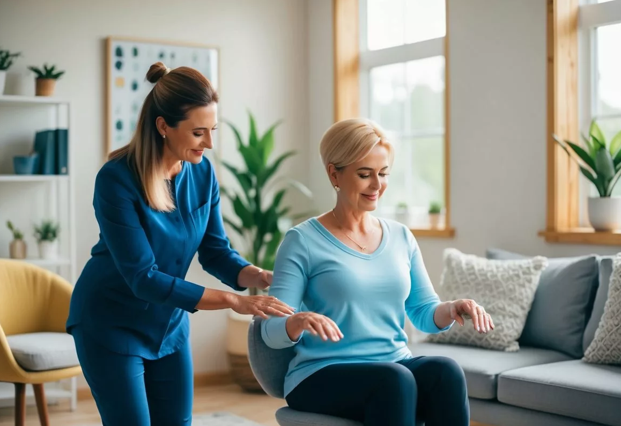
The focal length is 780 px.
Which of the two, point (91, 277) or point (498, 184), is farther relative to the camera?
point (498, 184)

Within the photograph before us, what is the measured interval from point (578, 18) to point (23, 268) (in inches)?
116

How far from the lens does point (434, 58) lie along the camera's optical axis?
15.1ft

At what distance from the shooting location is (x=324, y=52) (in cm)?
520

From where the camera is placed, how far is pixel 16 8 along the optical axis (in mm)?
4310

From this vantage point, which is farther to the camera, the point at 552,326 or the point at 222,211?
the point at 222,211

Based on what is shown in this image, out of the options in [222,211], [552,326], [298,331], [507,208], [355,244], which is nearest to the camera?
[298,331]

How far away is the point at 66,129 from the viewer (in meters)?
4.18

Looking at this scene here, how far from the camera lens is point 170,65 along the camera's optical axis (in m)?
4.80

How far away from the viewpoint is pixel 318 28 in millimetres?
5240

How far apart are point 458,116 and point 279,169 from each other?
1.43m

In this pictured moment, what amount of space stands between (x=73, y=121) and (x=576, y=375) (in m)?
3.08

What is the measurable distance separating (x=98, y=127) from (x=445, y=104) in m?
2.02

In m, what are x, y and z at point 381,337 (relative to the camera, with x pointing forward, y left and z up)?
(2.02, -0.18, -0.32)

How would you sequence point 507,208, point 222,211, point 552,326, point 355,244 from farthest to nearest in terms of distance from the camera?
point 222,211 > point 507,208 > point 552,326 > point 355,244

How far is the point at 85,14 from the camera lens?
4.52 meters

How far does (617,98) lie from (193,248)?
2.48 m

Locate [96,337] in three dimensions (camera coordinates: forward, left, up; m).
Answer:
(1.90, 0.52, -0.30)

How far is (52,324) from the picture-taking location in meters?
3.72

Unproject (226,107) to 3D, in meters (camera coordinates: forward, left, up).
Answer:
(5.02, 0.55, 0.68)

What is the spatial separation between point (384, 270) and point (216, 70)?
318 centimetres

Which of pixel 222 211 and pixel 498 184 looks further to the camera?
pixel 222 211

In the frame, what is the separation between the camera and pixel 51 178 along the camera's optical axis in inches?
163
